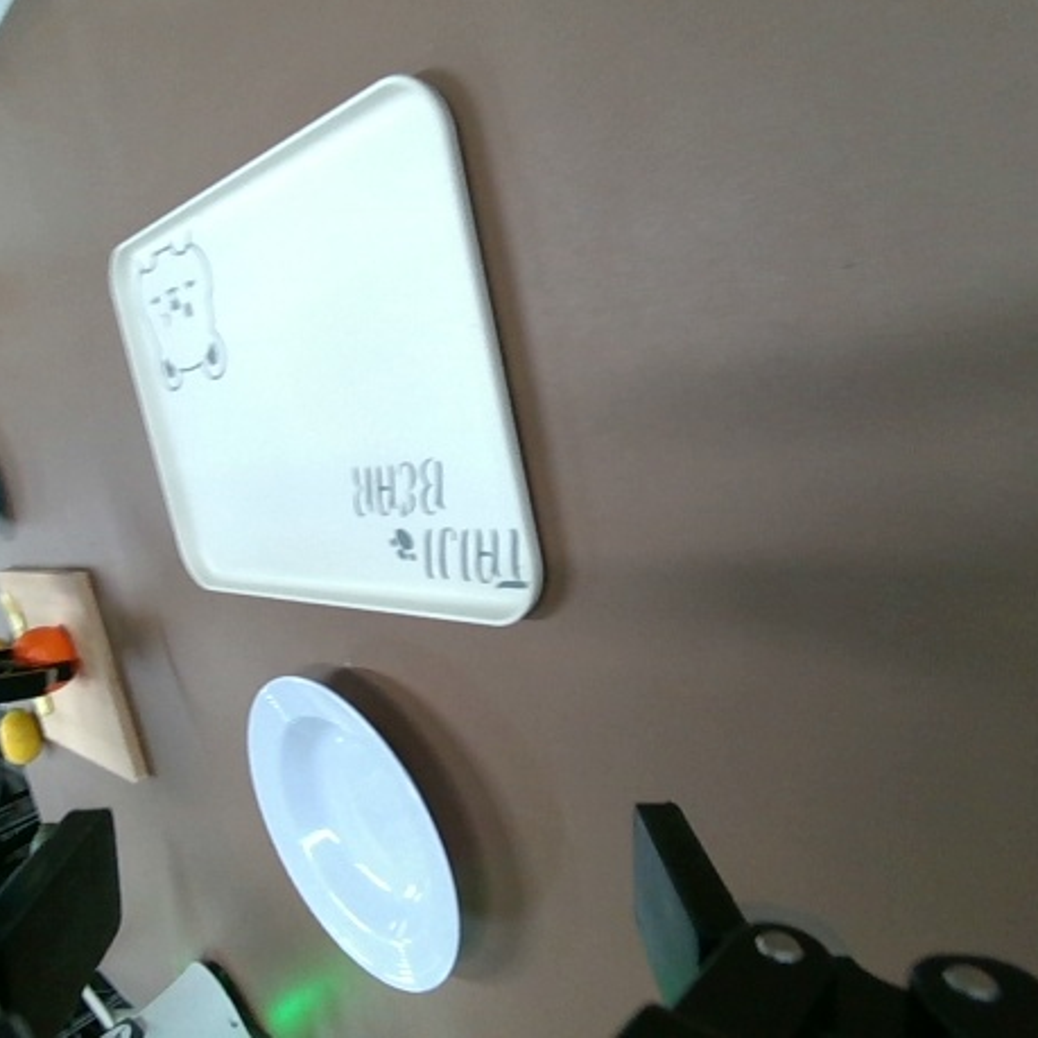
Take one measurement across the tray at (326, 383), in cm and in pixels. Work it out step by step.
Real size: about 26.9 cm
Edges: (271, 150), (366, 608)
Size in pixels = sqrt((366 - 271)^2 + (608 - 150)^2) = 468 px
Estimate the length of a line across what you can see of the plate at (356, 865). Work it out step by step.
Real size: about 21.6 cm
Edges: (276, 678), (431, 990)
Size in pixels = sqrt((431 - 276)^2 + (990 - 678)^2) = 348 px
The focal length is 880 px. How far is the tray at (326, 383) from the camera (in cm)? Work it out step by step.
Distance = focal length * real size / size in pixels = 880 * 26.9 / 468 = 50.6 cm
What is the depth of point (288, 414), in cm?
54.9
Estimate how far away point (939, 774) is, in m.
0.305
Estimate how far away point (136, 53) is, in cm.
58.1
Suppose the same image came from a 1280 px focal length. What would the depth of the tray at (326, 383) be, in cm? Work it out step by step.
Distance = focal length * real size / size in pixels = 1280 * 26.9 / 468 = 73.6 cm
